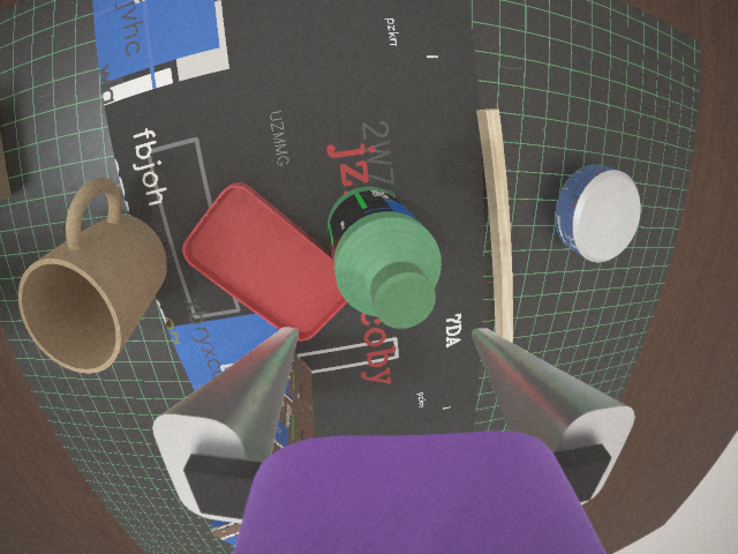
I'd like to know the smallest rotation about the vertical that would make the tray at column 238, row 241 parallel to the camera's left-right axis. 44°.
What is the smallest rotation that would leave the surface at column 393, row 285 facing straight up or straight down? 1°.
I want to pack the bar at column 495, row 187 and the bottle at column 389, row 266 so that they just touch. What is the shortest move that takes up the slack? 0.07 m.
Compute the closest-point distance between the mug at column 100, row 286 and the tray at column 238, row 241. 0.02 m.
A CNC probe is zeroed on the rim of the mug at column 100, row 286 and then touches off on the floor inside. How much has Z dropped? 0.10 m.
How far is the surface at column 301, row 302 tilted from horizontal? 0°.
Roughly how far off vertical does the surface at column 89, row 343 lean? 0°.
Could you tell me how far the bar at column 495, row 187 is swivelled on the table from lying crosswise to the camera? 78°.
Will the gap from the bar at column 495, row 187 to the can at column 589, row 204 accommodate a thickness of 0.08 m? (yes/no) No.
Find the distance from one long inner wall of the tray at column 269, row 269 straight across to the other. 0.07 m.
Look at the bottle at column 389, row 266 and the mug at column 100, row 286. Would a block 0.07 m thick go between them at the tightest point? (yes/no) Yes.
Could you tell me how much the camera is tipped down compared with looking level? 64°.
